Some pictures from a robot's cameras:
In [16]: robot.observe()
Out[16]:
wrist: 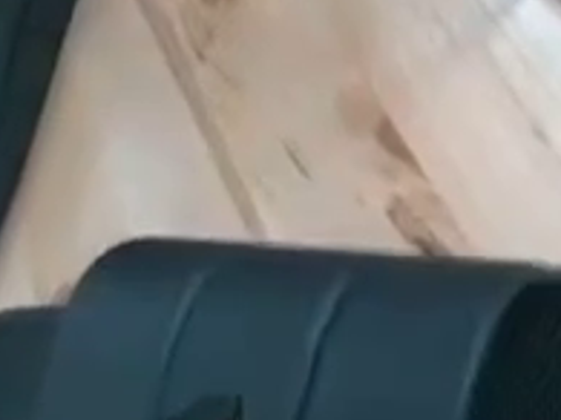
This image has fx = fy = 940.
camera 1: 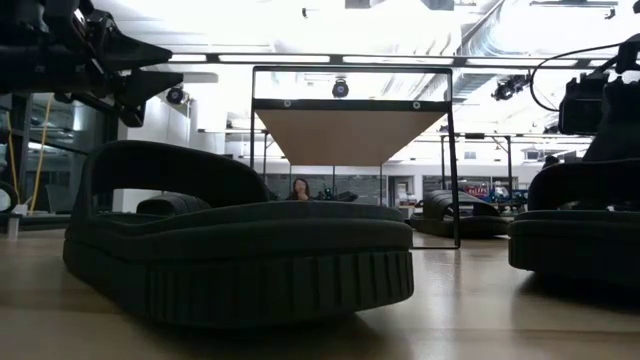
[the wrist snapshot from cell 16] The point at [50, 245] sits 32.6 cm from the camera.
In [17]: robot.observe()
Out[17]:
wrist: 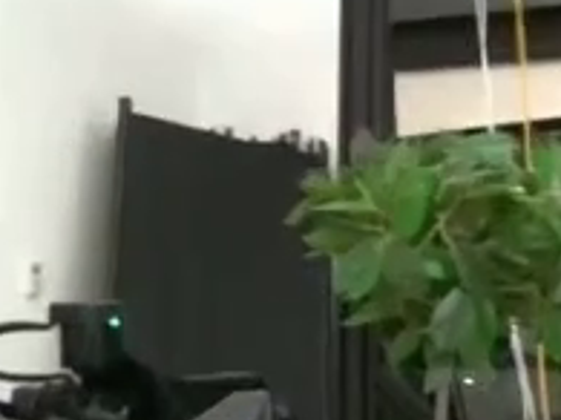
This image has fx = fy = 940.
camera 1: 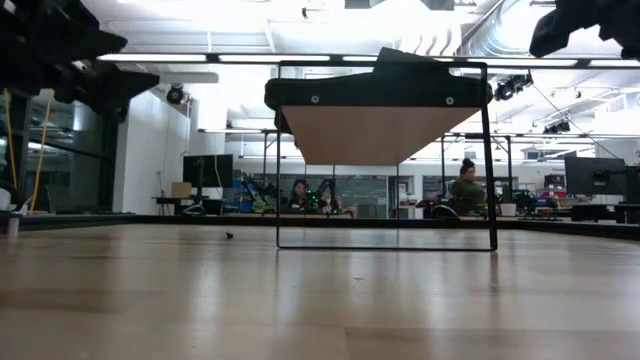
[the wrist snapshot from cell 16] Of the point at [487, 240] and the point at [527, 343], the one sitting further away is the point at [487, 240].
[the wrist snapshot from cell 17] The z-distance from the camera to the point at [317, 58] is 372.7 cm.
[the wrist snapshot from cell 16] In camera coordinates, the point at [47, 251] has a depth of 32.6 cm.
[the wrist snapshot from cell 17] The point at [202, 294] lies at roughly 345.2 cm from the camera.
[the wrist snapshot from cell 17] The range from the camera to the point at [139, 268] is 352.1 cm.
